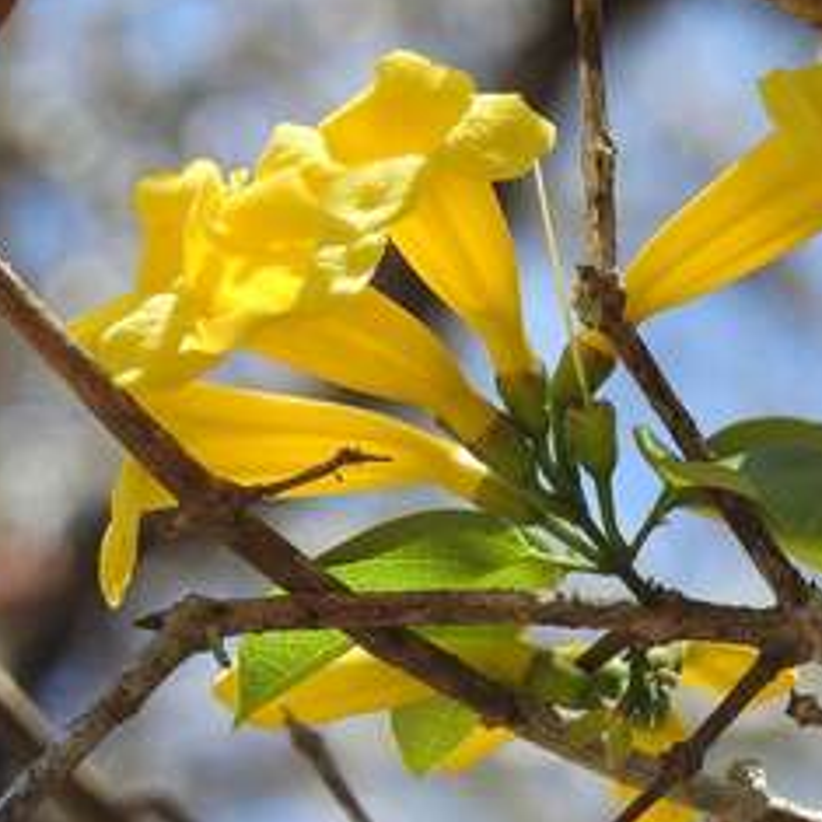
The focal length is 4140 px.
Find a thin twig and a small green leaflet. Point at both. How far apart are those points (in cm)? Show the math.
Thin twig: at (487, 613), depth ≈ 47.6 cm
Small green leaflet: at (400, 571), depth ≈ 49.9 cm
Offset across the image ≈ 1.2 cm
Depth offset = 49.9 − 47.6 = 2.3 cm
Distance = √(offset across the image² + depth offset²) = √(1.2² + 2.3²) = 2.6 cm
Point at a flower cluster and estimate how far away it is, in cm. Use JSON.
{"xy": [473, 438], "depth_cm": 52.7}
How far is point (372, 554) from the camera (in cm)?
49.4
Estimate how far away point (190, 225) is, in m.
0.487
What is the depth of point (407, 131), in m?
0.490
